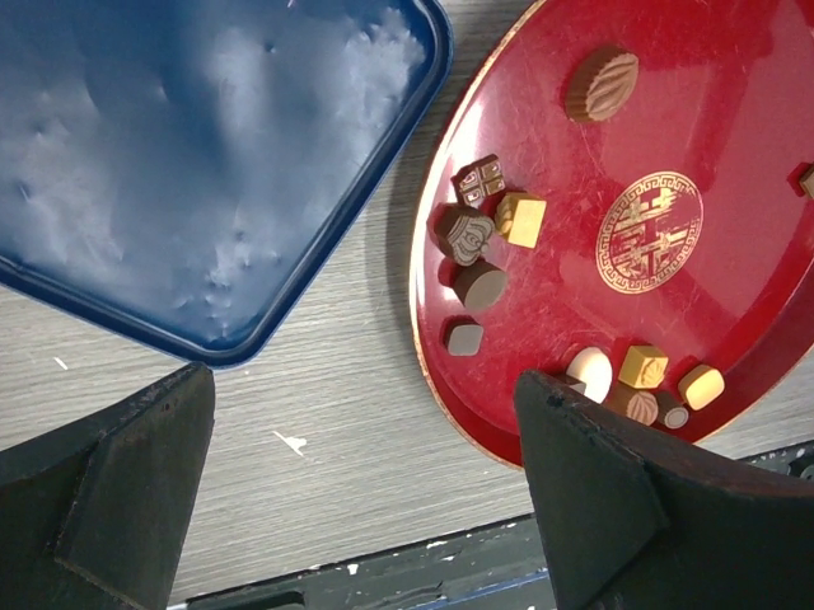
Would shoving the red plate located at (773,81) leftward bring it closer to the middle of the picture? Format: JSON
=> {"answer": "yes"}
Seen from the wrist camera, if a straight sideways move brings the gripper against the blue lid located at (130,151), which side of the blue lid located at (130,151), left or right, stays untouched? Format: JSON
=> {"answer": "left"}
